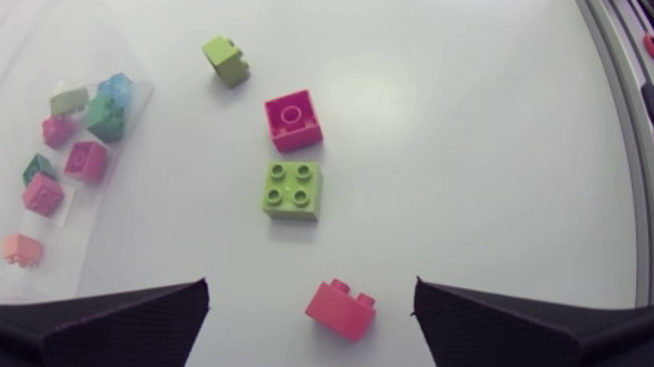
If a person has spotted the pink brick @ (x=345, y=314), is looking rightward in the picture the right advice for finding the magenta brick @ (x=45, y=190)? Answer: No.
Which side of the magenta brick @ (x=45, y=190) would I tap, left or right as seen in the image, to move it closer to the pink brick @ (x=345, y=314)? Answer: Left.
